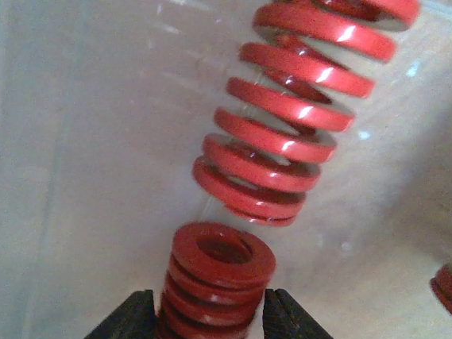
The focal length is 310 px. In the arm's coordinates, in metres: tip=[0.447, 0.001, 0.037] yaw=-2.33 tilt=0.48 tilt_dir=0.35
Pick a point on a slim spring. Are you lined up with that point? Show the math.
Slim spring: pixel (221, 265)
Spot straight below the gripper: (208, 303)
Error right in the image ≈ 0.008 m
Error up in the image ≈ 0.019 m
Image right, in the arm's axes = (cos(yaw), sin(yaw)) = (cos(-2.33), sin(-2.33)) = (-0.688, -0.725)
Image up, in the arm's axes = (-sin(yaw), cos(yaw)) = (0.725, -0.688)
Move = error right · image right + error up · image up = 0.008 · (-0.688, -0.725) + 0.019 · (0.725, -0.688) = (0.008, -0.019) m
New position = tip + move = (0.447, 0.001) + (0.008, -0.019) = (0.455, -0.018) m
Length of the move = √(0.008² + (-0.019)²) = 0.021 m
Lined up (within 0.02 m)? 0.021 ≥ 0.02, so no
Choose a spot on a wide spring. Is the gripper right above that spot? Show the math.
Wide spring: pixel (296, 119)
Spot straight below the gripper: (208, 303)
Error right in the image ≈ 0.025 m
Error up in the image ≈ 0.055 m
Image right, in the arm's axes = (cos(yaw), sin(yaw)) = (cos(-2.33), sin(-2.33)) = (-0.688, -0.725)
Image up, in the arm's axes = (-sin(yaw), cos(yaw)) = (0.725, -0.688)
Move = error right · image right + error up · image up = 0.025 · (-0.688, -0.725) + 0.055 · (0.725, -0.688) = (0.023, -0.056) m
New position = tip + move = (0.447, 0.001) + (0.023, -0.056) = (0.470, -0.055) m
Length of the move = √(0.023² + (-0.056)²) = 0.061 m
Lined up (within 0.02 m)? 0.061 ≥ 0.02, so no
